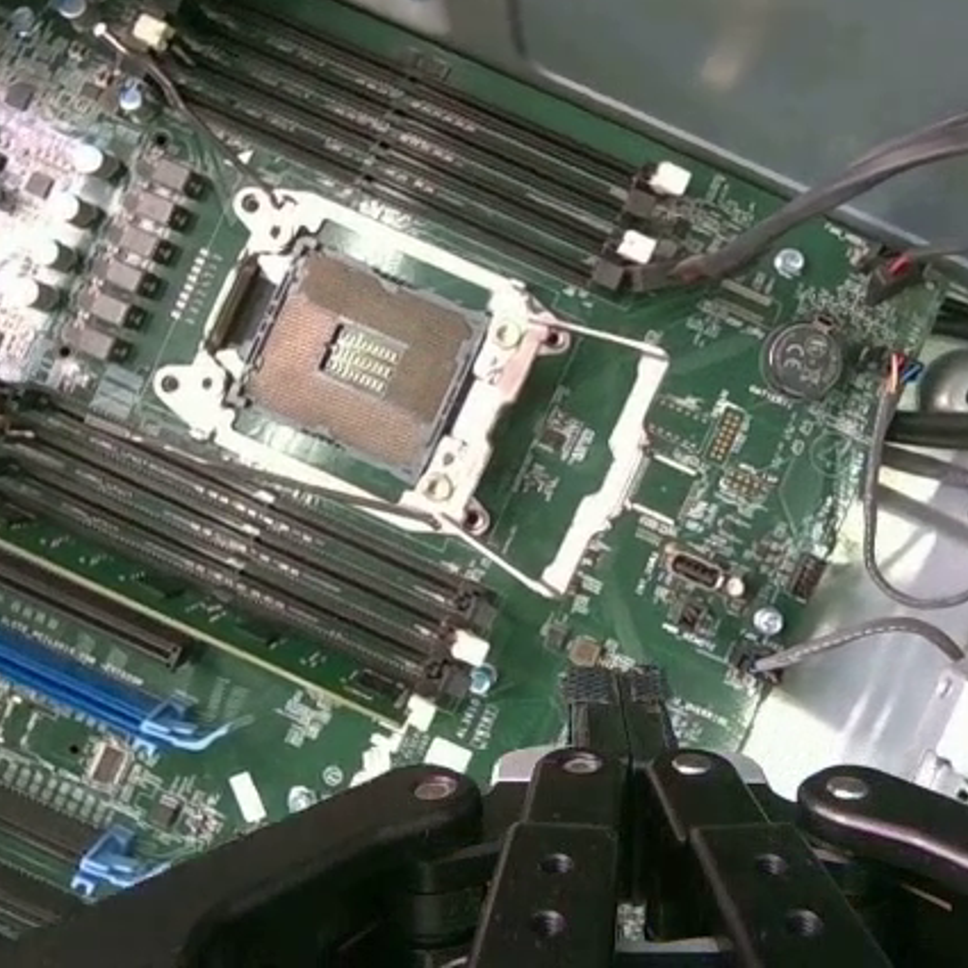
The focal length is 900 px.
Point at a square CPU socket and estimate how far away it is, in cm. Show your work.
Pixel: (361, 358)
Edges: (267, 316), (455, 402)
Apparent size = sqrt((455 - 267)^2 + (402 - 316)^2) = 207 px
Actual size: about 5.9 cm
Distance from the camera = focal length * actual size / apparent size = 900 * 5.9 / 207 = 25.7 cm
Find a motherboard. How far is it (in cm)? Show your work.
Pixel: (276, 433)
Edges: (82, 896), (446, 51)
Apparent size = sqrt((446 - 82)^2 + (896 - 51)^2) = 920 px
Actual size: about 25.3 cm
Distance from the camera = focal length * actual size / apparent size = 900 * 25.3 / 920 = 24.8 cm
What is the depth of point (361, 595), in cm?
25.0
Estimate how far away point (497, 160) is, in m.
0.25
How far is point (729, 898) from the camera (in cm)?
7.8
